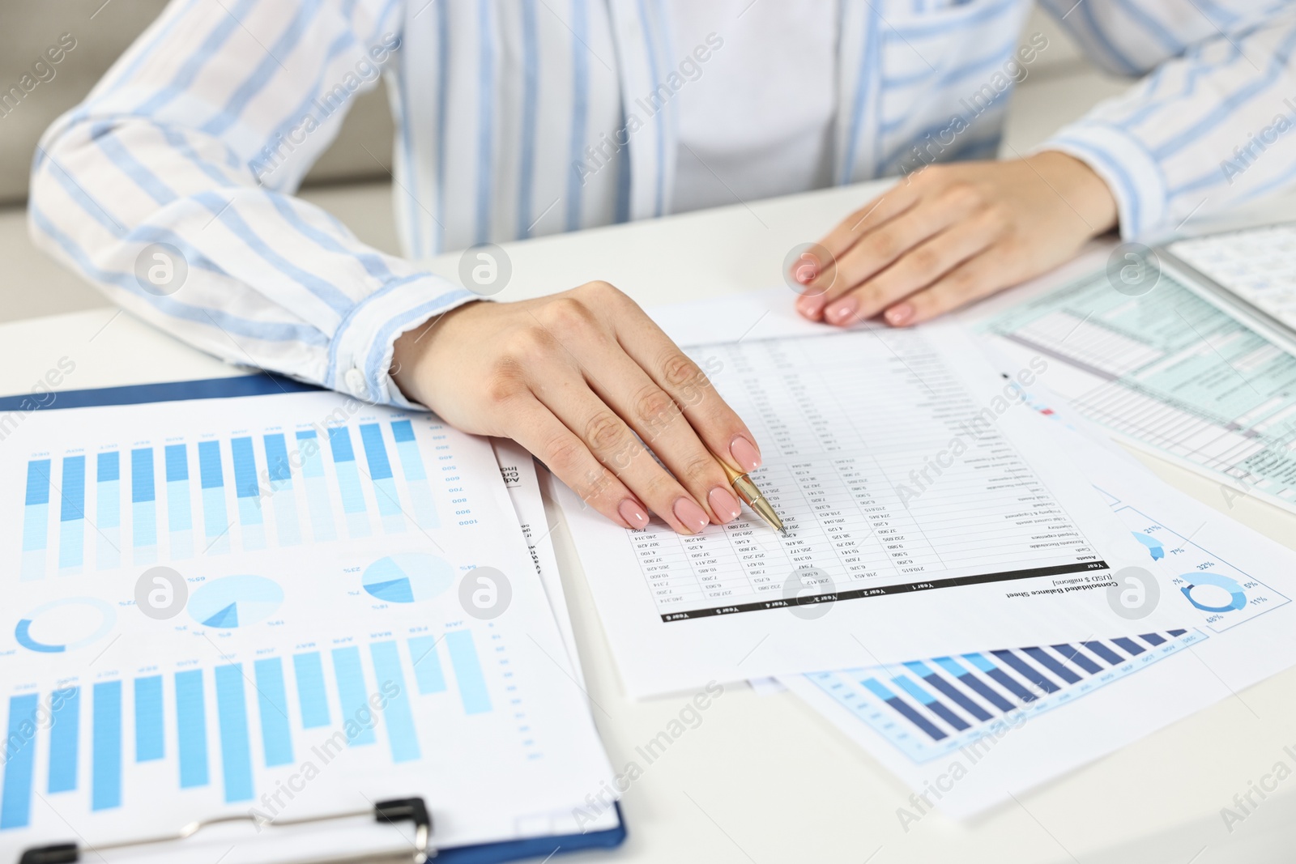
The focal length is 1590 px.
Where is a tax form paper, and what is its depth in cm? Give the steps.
Pixel: (866, 513)
Edge pixels: (570, 529), (1105, 508)
Apparent span = √((1105 − 570)² + (529 − 508)²) = 535 px
Physical span ≈ 19.2 cm
Depth = focal length × physical span / apparent span = 1590 × 19.2 / 535 = 57.1 cm
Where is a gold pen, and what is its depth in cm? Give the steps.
Pixel: (752, 496)
Edge pixels: (717, 456), (787, 535)
Apparent span = √((787 − 717)² + (535 − 456)²) = 106 px
Physical span ≈ 3.8 cm
Depth = focal length × physical span / apparent span = 1590 × 3.8 / 106 = 57.0 cm
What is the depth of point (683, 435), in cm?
58.9
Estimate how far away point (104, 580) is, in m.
0.529
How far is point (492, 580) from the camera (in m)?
0.542
